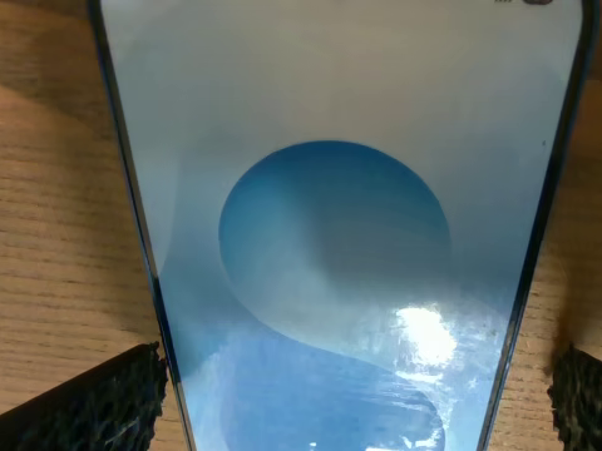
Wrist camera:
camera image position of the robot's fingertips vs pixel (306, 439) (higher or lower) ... higher
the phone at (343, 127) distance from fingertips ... 5.7 cm
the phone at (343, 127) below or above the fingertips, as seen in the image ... above
